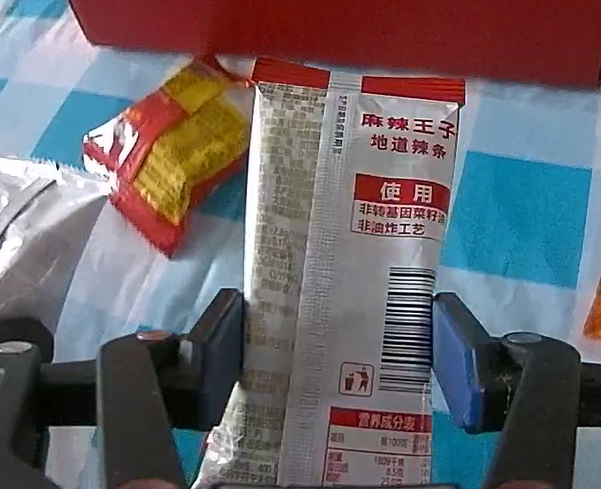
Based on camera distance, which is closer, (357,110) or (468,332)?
(468,332)

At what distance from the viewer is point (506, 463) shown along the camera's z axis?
0.214ft

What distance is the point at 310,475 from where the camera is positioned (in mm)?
134

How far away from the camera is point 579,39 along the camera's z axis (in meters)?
0.244

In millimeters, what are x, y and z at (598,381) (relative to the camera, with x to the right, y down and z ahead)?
(43, 21, 85)

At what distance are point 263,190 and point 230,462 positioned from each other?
0.063 meters

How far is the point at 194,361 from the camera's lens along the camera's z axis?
0.105 meters

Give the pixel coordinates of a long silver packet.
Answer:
(355, 213)

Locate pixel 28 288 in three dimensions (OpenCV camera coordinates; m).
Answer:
(-0.079, 0.014, 0.177)

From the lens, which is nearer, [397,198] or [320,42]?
[397,198]

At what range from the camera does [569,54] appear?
252 mm

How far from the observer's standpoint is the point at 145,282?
0.886ft

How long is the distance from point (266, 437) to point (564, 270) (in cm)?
14.8

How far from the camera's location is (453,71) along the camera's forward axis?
11.18 inches

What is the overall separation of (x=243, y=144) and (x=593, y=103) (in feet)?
0.518

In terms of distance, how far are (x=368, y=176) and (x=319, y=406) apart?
0.175 feet

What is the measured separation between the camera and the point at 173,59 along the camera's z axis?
0.336 m

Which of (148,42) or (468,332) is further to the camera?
(148,42)
